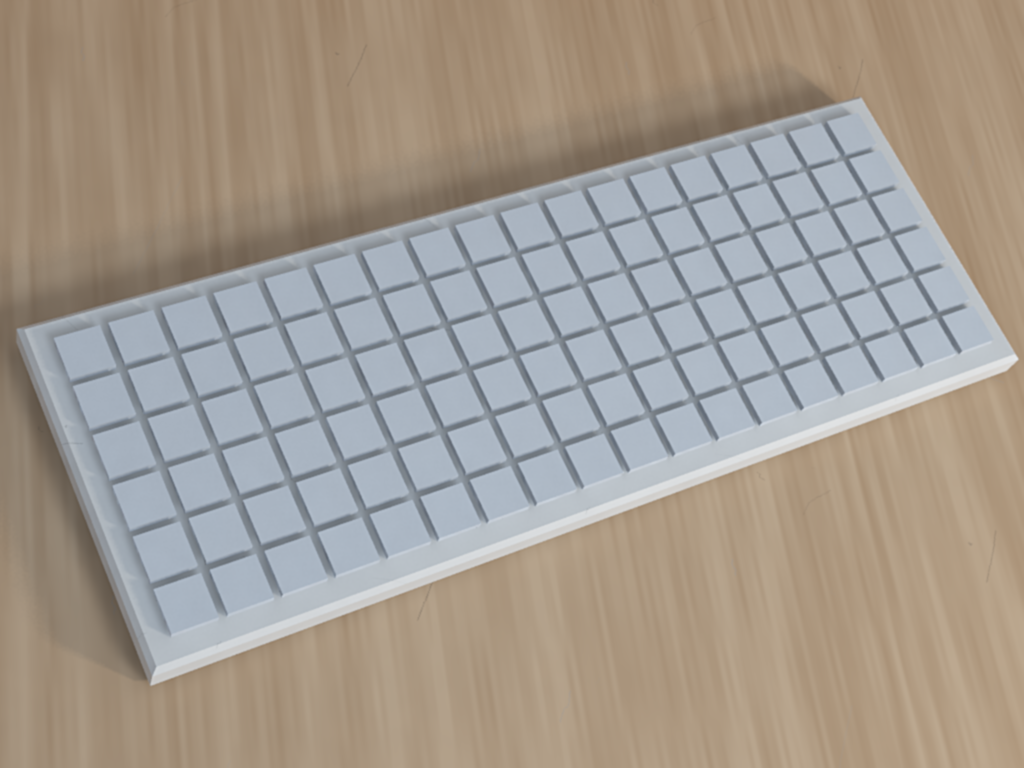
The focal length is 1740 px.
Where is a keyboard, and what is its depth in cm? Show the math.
Location: (496, 376)
Edges: (464, 205), (582, 526)
Apparent span = √((582 - 464)² + (526 - 205)²) = 342 px
True span ≈ 13.1 cm
Distance from the camera = focal length · true span / apparent span = 1740 · 13.1 / 342 = 66.6 cm
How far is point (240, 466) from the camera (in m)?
0.58
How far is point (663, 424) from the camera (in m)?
0.63
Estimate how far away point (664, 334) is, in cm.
64.7
